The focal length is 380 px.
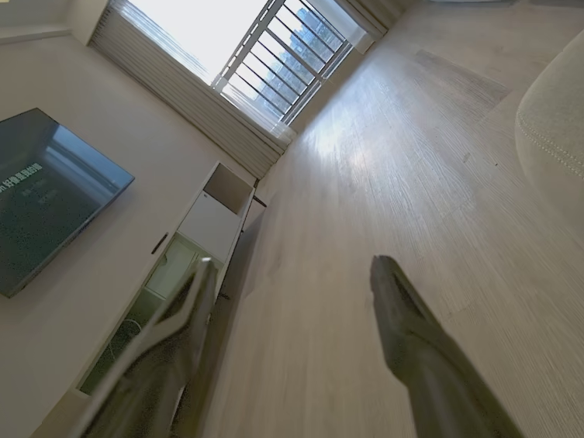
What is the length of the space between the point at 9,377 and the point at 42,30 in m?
2.94

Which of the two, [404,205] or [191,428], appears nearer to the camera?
[404,205]

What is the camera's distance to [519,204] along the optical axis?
0.83 metres

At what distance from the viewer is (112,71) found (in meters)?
3.46

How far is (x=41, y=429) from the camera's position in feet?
4.03

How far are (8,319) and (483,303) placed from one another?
1.72m

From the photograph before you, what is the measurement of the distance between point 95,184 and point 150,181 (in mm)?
528

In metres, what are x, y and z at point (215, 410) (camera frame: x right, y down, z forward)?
(-0.295, 0.737, 1.494)

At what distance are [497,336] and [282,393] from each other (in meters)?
0.69

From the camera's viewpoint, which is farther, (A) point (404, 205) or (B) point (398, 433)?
(A) point (404, 205)

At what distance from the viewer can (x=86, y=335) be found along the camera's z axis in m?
1.70

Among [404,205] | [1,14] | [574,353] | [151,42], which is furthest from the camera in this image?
[151,42]

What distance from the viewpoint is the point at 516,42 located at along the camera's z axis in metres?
1.25

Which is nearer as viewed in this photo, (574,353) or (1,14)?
(574,353)

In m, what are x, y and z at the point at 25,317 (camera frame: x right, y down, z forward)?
(-1.102, 0.408, 1.575)

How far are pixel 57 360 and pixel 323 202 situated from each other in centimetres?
133.3

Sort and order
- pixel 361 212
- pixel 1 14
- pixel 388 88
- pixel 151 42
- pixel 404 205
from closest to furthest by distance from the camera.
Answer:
pixel 404 205
pixel 361 212
pixel 388 88
pixel 1 14
pixel 151 42

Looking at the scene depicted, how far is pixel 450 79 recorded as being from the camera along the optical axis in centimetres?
153.0

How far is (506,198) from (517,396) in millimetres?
444

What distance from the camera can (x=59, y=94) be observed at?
2736mm

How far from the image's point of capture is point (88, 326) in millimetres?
1726

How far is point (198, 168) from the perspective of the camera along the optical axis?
3290mm

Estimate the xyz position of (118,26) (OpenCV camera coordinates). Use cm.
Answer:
(-157.1, -174.0, 338.2)
